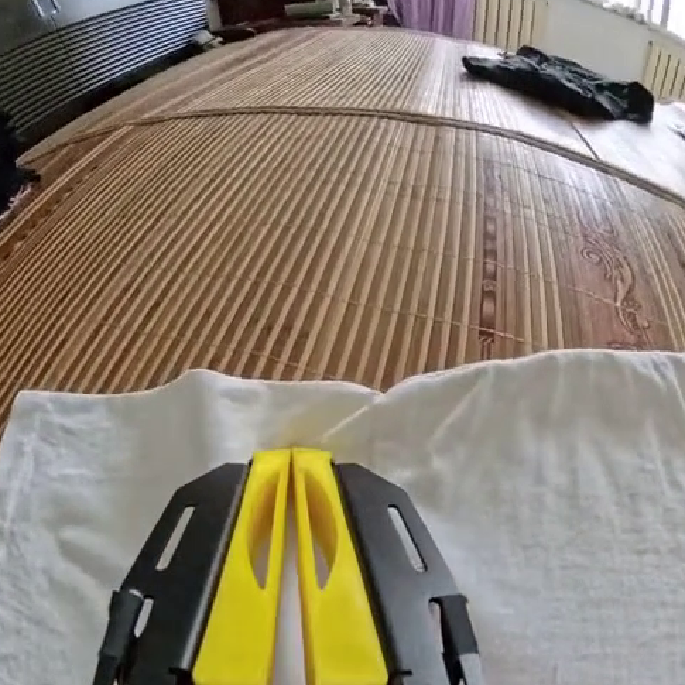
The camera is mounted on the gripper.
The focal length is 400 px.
How far off is the surface at (10, 209) from whoever took this picture? approx. 48.1 centimetres
How far off is the surface at (266, 91) from whoever took this picture? approx. 69.5 centimetres
How far off is the surface at (68, 656) from whoever took this picture? approx. 13.1 centimetres
How far off is the surface at (365, 182) from whoever took this picture? approx. 42.6 centimetres
How far off is the surface at (98, 479) from whoever took this picture? approx. 20.2 centimetres
